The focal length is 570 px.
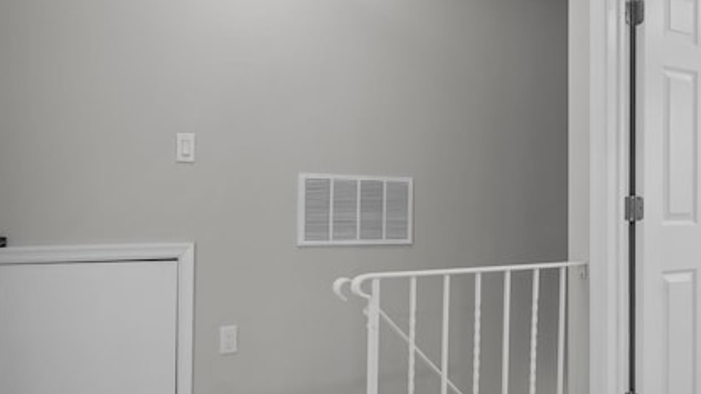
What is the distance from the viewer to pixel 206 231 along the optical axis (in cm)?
248

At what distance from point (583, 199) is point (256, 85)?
4.83ft

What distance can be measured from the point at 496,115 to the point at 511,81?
24 cm

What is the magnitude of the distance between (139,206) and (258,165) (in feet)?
1.84

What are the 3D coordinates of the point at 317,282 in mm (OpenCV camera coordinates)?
(-164, 412, 2767)

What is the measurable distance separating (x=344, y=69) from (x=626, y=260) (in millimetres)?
1526

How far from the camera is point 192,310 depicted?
2.42 meters

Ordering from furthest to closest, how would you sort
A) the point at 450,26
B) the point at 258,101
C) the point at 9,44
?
the point at 450,26, the point at 258,101, the point at 9,44

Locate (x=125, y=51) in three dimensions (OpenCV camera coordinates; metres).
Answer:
(-0.94, -0.61, 2.32)

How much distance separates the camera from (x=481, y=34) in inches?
131

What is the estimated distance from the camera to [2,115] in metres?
2.11

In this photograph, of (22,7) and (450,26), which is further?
(450,26)

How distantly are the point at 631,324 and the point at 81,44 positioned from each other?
2.40 m

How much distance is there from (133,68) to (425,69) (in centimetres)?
155

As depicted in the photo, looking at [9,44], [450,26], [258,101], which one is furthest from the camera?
[450,26]

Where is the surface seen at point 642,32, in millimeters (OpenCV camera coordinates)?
(1068, -603, 2150)

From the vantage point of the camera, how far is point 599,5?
2.16 m

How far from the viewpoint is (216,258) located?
8.18 feet

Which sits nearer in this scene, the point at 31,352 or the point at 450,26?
the point at 31,352

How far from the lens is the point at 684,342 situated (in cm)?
228

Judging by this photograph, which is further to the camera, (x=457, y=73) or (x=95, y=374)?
(x=457, y=73)

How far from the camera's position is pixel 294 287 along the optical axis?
2696 mm

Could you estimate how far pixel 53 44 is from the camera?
219 centimetres
